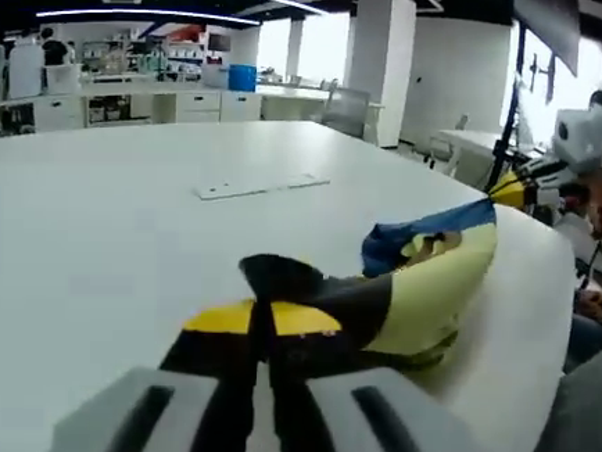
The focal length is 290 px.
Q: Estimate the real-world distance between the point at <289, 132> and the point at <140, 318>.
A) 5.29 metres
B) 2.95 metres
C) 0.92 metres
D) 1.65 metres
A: C) 0.92 metres
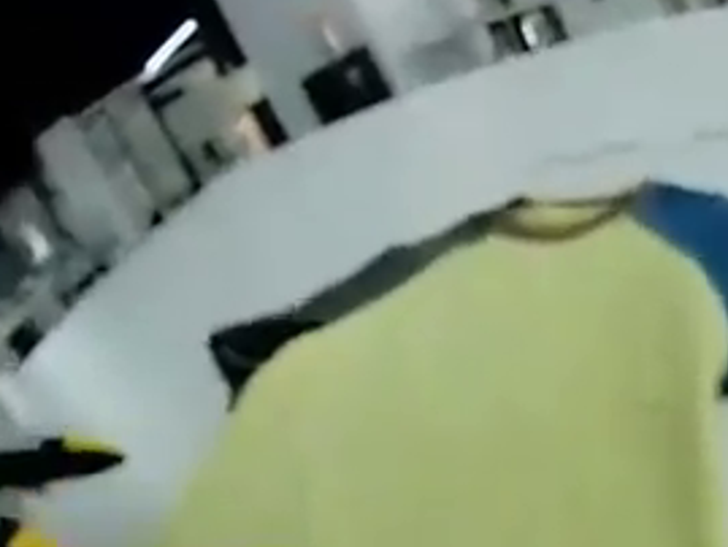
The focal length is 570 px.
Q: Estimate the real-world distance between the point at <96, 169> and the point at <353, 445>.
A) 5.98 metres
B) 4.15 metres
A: A) 5.98 metres
